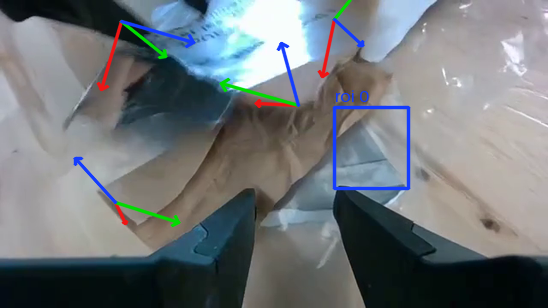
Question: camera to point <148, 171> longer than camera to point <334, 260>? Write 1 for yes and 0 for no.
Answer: 1

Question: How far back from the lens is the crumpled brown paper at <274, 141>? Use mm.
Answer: 125

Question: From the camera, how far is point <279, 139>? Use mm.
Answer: 125

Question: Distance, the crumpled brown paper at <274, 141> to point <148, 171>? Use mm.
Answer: 68

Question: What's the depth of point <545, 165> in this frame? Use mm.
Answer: 96

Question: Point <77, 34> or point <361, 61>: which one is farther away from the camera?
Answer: point <77, 34>

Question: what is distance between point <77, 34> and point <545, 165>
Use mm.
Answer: 275

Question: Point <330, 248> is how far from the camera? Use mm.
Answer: 106

